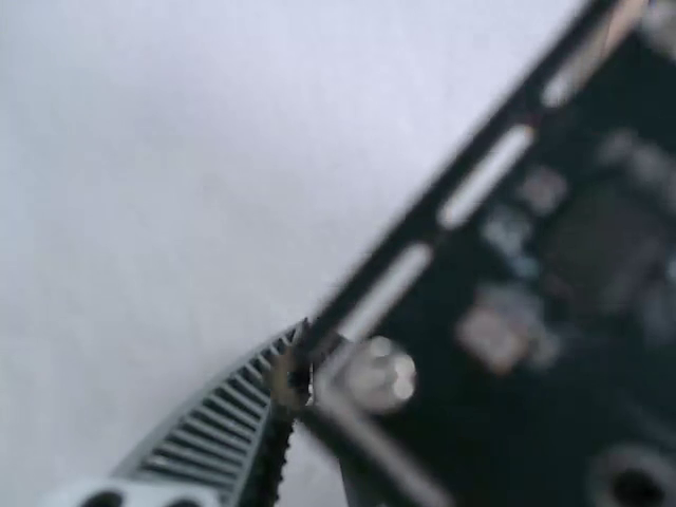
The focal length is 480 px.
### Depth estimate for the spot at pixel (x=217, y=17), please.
15.0 centimeters

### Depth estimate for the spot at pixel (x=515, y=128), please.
15.2 centimeters

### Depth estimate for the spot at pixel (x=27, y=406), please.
14.1 centimeters

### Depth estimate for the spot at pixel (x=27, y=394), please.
14.1 centimeters

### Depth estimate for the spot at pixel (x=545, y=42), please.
15.5 centimeters

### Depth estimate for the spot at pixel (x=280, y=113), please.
15.0 centimeters

